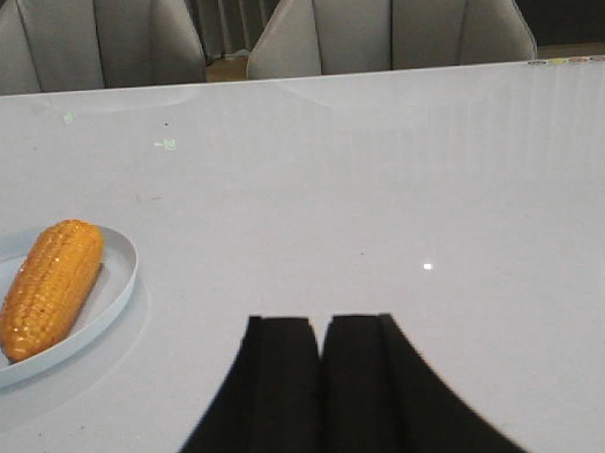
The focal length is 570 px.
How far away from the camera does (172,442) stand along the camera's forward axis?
0.312m

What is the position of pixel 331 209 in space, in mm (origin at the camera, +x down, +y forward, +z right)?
(-16, 511, 27)

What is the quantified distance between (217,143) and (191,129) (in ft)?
0.224

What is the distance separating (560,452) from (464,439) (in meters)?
0.246

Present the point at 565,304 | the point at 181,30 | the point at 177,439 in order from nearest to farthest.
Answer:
the point at 177,439
the point at 565,304
the point at 181,30

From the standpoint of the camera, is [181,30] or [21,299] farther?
[181,30]

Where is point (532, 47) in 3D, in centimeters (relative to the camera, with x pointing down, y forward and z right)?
(-27.7, 87.0, 35.6)

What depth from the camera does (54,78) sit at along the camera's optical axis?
1.202m

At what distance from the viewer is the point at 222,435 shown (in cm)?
7.9

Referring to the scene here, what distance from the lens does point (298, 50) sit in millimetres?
992

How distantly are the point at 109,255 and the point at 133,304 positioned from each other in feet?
0.253

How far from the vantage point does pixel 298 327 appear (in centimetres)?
10.8

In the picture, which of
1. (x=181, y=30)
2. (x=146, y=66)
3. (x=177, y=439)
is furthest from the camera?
(x=146, y=66)

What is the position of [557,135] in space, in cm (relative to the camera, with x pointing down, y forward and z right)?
(-9.7, 59.8, 26.9)

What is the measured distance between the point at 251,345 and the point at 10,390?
32.0 centimetres

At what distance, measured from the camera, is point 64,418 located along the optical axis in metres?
0.335

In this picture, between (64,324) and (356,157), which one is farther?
(356,157)

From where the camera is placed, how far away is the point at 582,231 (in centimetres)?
44.0

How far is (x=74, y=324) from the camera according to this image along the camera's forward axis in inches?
16.06

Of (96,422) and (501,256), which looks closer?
(96,422)

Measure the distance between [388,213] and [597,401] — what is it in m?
0.230

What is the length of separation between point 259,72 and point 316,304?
660mm

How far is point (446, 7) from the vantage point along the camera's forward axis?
36.97 inches
